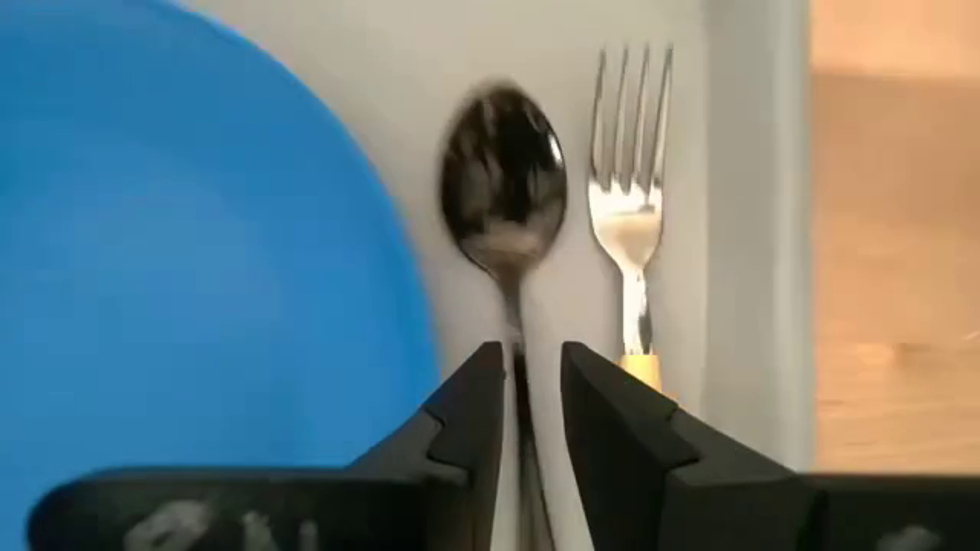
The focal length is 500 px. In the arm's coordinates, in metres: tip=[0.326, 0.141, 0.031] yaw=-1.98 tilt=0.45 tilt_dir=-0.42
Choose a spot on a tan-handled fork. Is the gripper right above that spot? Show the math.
Tan-handled fork: at (631, 207)
Where the gripper would land: (520, 345)
Offset right in the picture ≈ 0.038 m
Offset up in the picture ≈ 0.046 m
Picture right, in the arm's axes = (cos(yaw), sin(yaw)) = (cos(-1.98), sin(-1.98)) = (-0.398, -0.917)
Picture up, in the arm's axes = (-sin(yaw), cos(yaw)) = (0.917, -0.398)
Move = offset right × picture right + offset up × picture up = 0.038 × (-0.398, -0.917) + 0.046 × (0.917, -0.398) = (0.027, -0.053) m
Target = tip + move = (0.326, 0.141) + (0.027, -0.053) = (0.353, 0.088) m
Distance to move = √(0.027² + (-0.053)²) = 0.059 m
Lined up (within 0.02 m)? 0.059 ≥ 0.02, so no
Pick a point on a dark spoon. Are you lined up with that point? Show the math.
Dark spoon: at (503, 182)
Where the gripper would land: (520, 345)
Offset right in the picture ≈ -0.007 m
Offset up in the picture ≈ 0.051 m
Picture right, in the arm's axes = (cos(yaw), sin(yaw)) = (cos(-1.98), sin(-1.98)) = (-0.398, -0.917)
Picture up, in the arm's axes = (-sin(yaw), cos(yaw)) = (0.917, -0.398)
Move = offset right × picture right + offset up × picture up = -0.007 × (-0.398, -0.917) + 0.051 × (0.917, -0.398) = (0.050, -0.014) m
Target = tip + move = (0.326, 0.141) + (0.050, -0.014) = (0.376, 0.127) m
Distance to move = √(0.050² + (-0.014)²) = 0.052 m
Lined up (within 0.02 m)? 0.052 ≥ 0.02, so no
